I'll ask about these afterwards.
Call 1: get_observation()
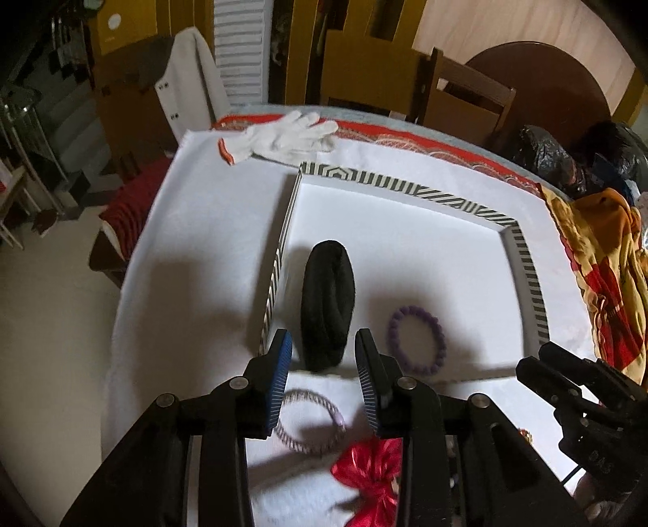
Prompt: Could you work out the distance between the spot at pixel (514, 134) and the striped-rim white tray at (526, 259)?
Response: about 28.8 inches

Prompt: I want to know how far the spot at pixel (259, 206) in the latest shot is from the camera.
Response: about 11.0 inches

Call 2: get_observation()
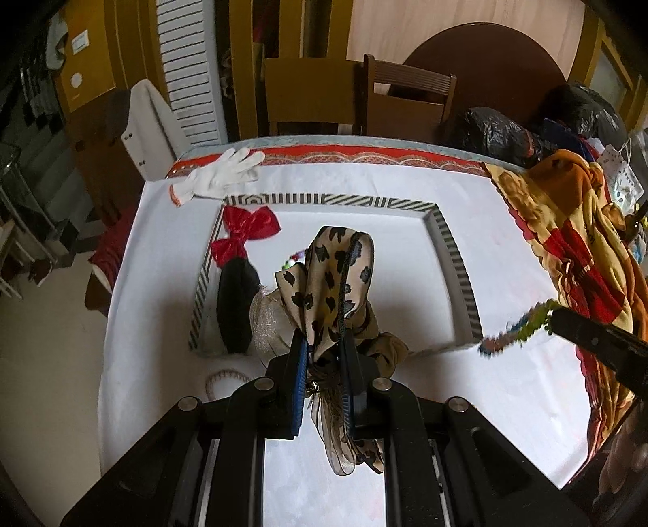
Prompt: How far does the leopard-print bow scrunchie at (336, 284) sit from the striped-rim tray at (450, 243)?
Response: about 11.2 inches

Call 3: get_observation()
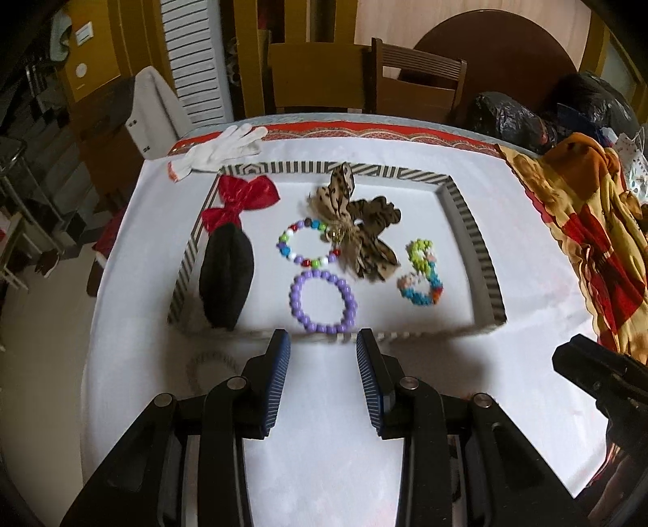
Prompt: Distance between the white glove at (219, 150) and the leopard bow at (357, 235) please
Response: about 11.9 inches

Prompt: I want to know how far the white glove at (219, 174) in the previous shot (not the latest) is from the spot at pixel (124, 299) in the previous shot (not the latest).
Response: about 10.7 inches

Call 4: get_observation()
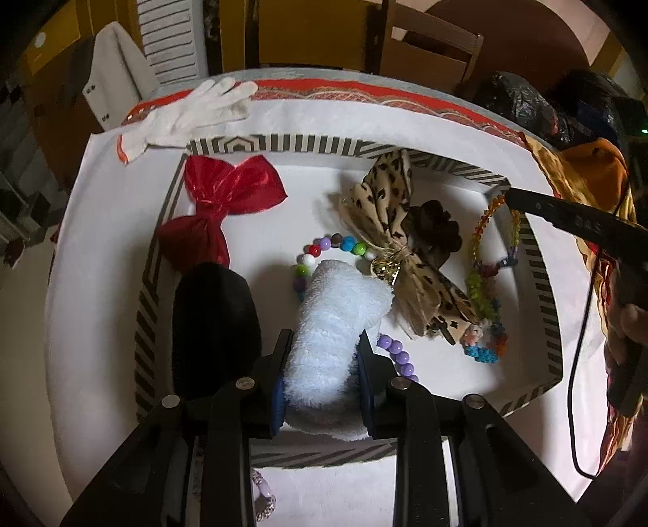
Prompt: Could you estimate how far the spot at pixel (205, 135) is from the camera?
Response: about 8.6 inches

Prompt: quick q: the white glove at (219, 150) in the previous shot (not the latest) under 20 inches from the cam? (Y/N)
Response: Y

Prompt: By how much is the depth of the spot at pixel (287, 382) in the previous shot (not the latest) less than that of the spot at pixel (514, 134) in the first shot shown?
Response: 16.2 inches

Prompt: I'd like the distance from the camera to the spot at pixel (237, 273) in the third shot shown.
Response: about 8.8 inches

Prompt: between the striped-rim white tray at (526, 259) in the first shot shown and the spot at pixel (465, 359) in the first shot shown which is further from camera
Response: the striped-rim white tray at (526, 259) in the first shot shown

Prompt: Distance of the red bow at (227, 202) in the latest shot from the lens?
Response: about 6.7 inches

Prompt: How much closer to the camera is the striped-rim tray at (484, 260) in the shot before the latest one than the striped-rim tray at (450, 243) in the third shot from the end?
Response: 3.2 inches

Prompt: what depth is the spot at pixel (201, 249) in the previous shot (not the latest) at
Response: about 10.2 inches

